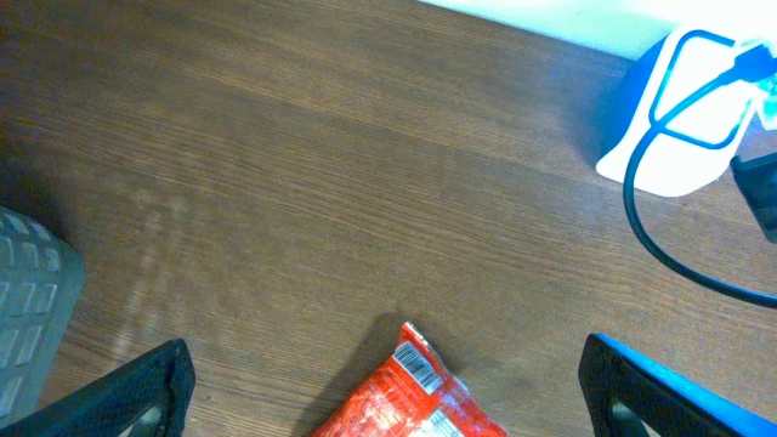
**Question:** Guess how far the red bag seen at 410,401 is from the lens. Measure in cm. Number only.
**Answer:** 29.7

**Question:** How far are the pincers' tips from the grey ribbed container seen at 41,265 (cm)? Number only.
**Answer:** 31.7

**Question:** Distance and direction, both horizontal and vertical, from the gripper's aim to the red bag seen at 410,401 (cm)?
**Answer:** right: 1.6; down: 18.2

